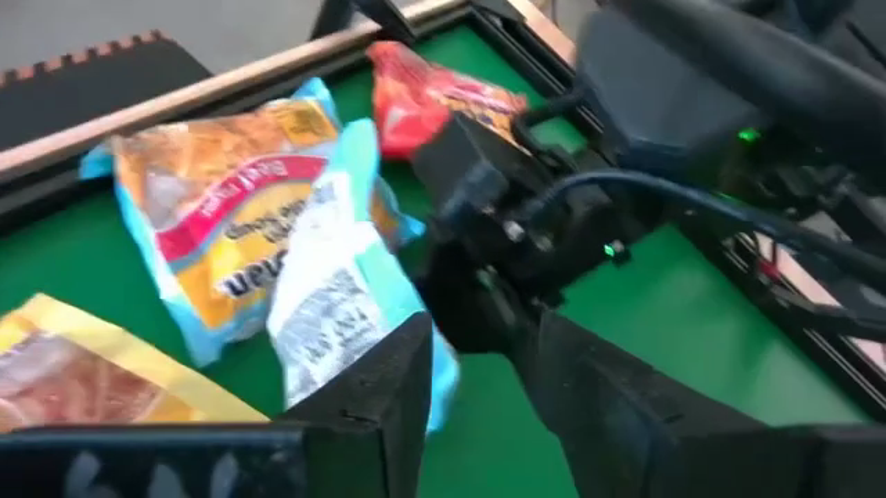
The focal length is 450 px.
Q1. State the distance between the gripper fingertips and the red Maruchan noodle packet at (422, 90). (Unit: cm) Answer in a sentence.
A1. The red Maruchan noodle packet at (422, 90) lies roughly 27.8 cm from the fingertips.

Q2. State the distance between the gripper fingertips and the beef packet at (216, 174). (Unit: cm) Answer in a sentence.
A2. The beef packet at (216, 174) lies roughly 18.7 cm from the fingertips.

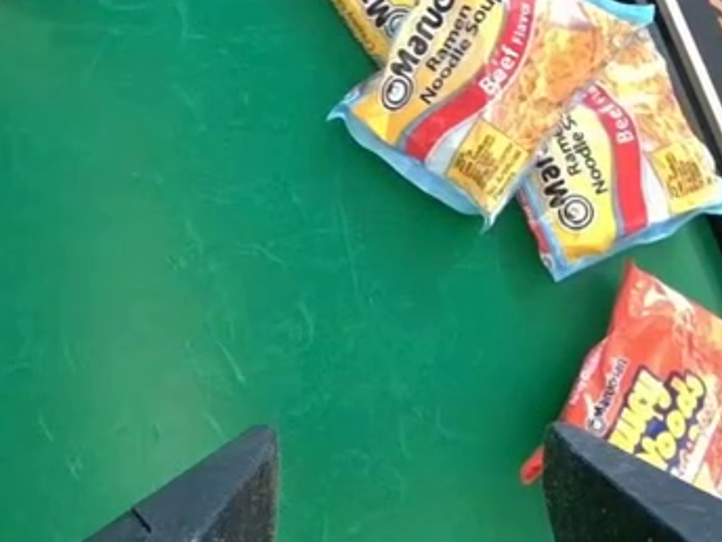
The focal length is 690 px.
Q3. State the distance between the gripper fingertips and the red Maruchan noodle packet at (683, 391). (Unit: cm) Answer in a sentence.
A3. The red Maruchan noodle packet at (683, 391) lies roughly 30.9 cm from the fingertips.

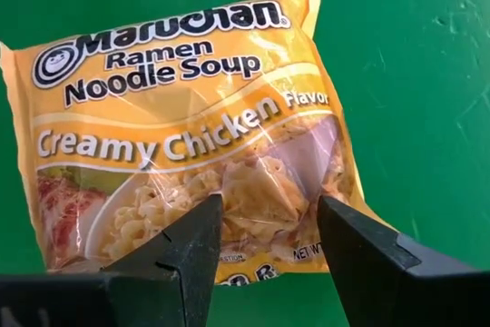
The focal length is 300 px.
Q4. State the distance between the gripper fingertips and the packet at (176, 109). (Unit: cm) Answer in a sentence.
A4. The packet at (176, 109) lies roughly 5.1 cm from the fingertips.

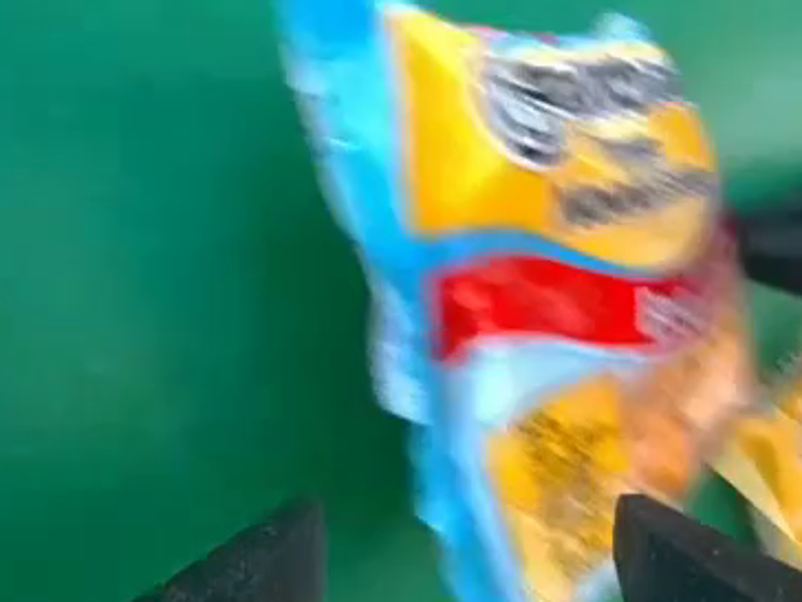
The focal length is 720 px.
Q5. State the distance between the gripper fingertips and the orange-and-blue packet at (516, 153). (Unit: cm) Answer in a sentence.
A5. The orange-and-blue packet at (516, 153) lies roughly 6.1 cm from the fingertips.

